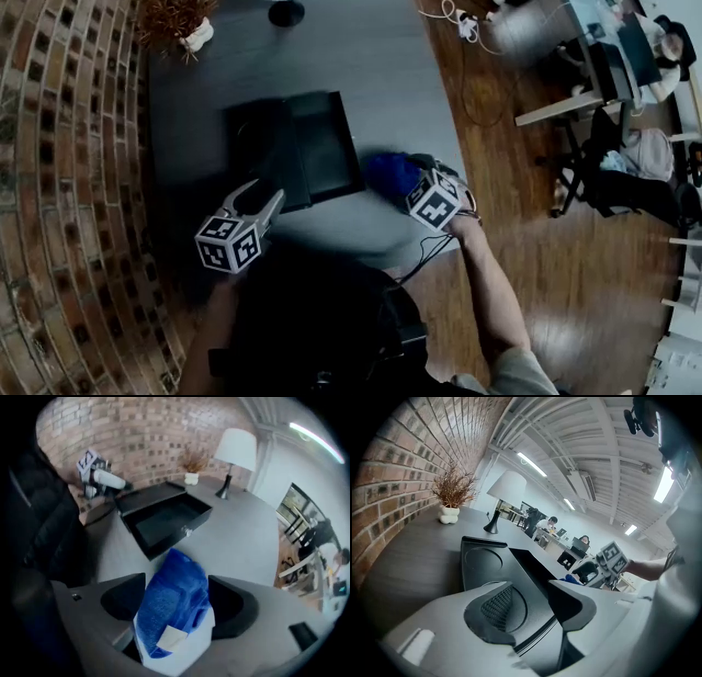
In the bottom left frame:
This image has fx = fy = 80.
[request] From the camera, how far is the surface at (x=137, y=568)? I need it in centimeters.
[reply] 18.7 centimeters.
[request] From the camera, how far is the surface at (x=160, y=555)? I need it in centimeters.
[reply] 20.9 centimeters.
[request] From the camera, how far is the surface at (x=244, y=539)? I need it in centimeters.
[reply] 24.1 centimeters.
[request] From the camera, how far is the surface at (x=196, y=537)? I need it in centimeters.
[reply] 24.5 centimeters.
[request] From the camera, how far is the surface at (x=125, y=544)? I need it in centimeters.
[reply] 22.7 centimeters.
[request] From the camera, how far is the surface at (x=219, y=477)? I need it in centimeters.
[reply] 112.1 centimeters.
